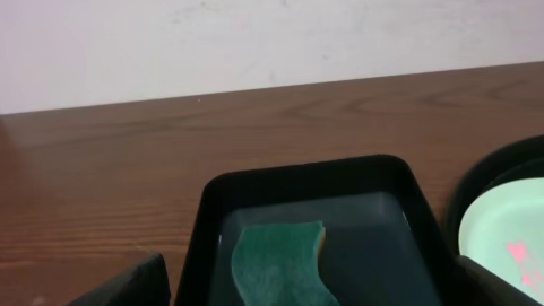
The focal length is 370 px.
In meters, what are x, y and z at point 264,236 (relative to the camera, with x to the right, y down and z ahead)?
(-0.005, 0.066, 0.293)

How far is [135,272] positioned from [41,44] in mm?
641

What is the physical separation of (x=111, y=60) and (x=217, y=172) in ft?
1.01

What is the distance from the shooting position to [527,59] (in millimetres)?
542

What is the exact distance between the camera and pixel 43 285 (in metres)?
0.33

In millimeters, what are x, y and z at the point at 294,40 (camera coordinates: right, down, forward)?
(35, -172, 555)

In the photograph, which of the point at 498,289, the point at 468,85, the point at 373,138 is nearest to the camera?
the point at 498,289

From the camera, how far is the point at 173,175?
44.0cm

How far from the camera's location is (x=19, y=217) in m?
0.42

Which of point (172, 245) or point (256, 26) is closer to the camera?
point (172, 245)

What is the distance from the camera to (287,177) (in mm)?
354

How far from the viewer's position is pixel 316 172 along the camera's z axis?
349 millimetres

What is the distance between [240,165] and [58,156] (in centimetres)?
26.8

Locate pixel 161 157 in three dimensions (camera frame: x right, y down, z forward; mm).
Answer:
(-138, 5, 479)

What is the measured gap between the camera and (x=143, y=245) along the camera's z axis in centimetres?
35.1

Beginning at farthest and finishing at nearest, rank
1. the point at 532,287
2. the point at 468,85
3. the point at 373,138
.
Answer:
1. the point at 468,85
2. the point at 373,138
3. the point at 532,287

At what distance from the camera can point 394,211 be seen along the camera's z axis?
12.94 inches

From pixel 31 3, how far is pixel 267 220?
1.636ft

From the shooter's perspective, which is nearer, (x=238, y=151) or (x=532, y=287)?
(x=532, y=287)

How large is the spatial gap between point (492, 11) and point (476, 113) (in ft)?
0.59

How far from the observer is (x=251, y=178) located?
1.163ft

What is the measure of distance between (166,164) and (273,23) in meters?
0.26

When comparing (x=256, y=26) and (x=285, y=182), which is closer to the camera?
(x=285, y=182)
